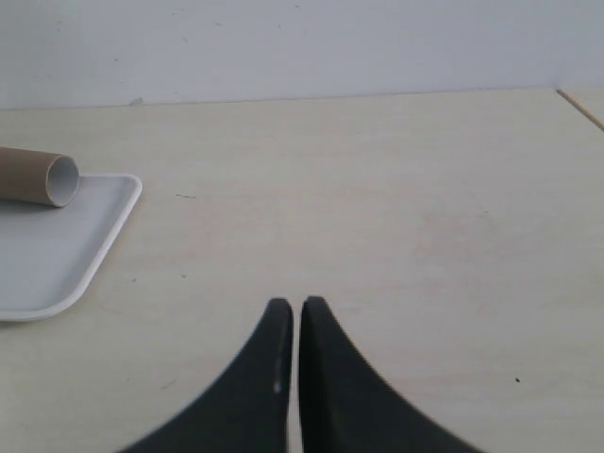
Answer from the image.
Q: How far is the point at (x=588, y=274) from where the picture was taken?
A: 0.368 m
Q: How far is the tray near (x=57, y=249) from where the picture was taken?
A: 0.414 m
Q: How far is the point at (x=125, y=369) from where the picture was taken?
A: 0.312 m
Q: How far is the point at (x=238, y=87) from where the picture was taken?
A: 0.674 m
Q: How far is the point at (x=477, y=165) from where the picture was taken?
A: 0.508 m
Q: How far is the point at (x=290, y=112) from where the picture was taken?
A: 0.646 m
